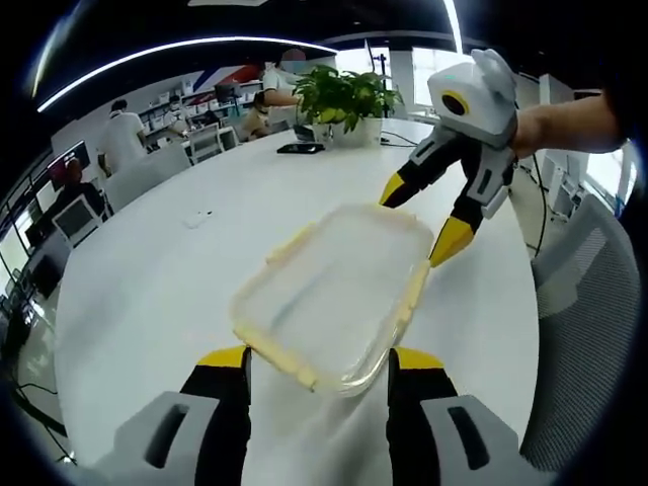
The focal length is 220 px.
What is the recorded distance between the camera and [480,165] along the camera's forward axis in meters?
0.14

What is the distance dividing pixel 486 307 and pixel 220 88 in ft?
15.73

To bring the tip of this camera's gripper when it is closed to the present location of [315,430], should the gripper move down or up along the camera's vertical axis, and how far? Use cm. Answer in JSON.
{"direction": "down", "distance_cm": 8.6}

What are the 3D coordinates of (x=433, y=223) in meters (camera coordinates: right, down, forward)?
(0.181, -0.044, 0.310)

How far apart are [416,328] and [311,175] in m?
0.42

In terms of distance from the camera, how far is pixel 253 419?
12.6 centimetres

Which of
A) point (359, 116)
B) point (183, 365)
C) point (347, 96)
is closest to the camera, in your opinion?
point (183, 365)

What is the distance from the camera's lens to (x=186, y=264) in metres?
0.28

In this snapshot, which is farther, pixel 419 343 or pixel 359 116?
pixel 359 116

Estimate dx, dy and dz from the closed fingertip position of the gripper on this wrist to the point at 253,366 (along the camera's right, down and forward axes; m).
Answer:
(-0.058, 0.053, 0.041)

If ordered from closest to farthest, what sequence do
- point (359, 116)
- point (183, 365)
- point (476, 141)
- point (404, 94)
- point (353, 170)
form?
point (476, 141)
point (183, 365)
point (353, 170)
point (359, 116)
point (404, 94)

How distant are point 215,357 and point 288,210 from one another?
0.31m

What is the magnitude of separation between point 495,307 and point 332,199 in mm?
317

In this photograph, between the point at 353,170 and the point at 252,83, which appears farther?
the point at 252,83

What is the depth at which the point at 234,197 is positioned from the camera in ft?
1.45

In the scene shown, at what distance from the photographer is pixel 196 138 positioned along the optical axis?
234.4cm

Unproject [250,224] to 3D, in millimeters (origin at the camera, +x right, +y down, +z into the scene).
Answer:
(-119, -44, 345)

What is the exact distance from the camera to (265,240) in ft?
1.01

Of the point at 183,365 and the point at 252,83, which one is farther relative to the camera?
the point at 252,83

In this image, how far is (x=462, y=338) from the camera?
0.16 meters

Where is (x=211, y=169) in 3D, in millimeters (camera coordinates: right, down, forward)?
(-410, -300, 683)

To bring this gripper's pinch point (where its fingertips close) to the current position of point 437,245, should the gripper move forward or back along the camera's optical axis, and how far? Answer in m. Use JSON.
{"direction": "forward", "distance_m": 0.032}

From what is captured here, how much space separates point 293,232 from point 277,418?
0.810 ft

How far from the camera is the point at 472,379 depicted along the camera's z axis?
0.427ft

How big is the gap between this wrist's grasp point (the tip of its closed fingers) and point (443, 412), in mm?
89

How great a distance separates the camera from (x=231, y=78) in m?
4.01

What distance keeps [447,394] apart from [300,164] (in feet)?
1.99
